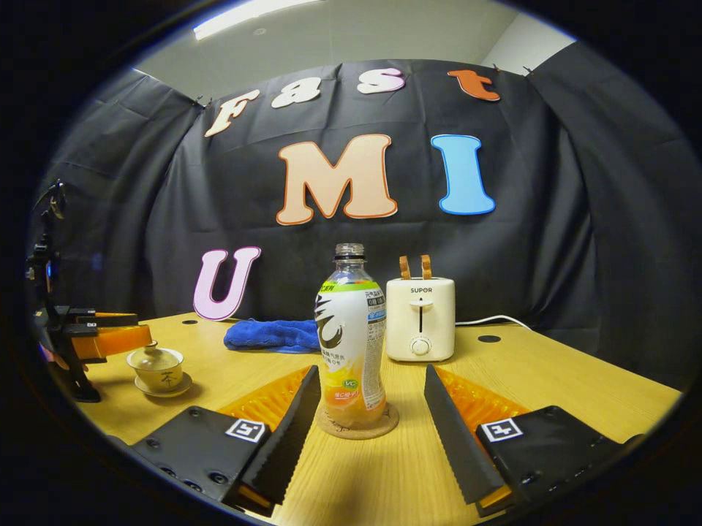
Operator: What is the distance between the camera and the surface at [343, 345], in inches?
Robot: ~6.7 in
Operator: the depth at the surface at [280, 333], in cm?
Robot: ~44.8 cm
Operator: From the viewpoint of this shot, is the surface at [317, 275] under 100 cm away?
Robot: Yes
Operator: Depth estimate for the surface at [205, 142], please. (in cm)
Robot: ~88.9 cm
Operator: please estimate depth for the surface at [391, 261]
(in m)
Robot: ~0.660 m
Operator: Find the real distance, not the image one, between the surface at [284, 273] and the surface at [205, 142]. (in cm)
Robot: ~93.3 cm
